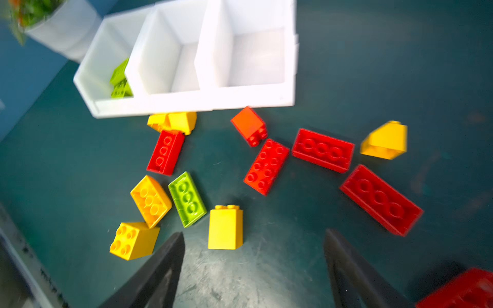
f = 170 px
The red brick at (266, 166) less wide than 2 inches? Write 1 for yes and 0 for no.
1
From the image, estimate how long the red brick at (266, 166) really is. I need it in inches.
2.5 inches.
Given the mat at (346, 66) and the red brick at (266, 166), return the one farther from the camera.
Farther: the mat
